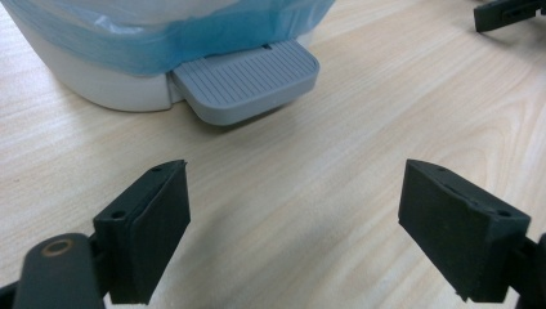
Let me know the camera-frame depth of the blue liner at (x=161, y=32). 10.6 cm.
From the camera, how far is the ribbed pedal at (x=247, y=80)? 13.1 cm.
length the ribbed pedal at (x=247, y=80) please 6.7 cm.
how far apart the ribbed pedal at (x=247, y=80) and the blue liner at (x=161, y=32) 4.1 cm.
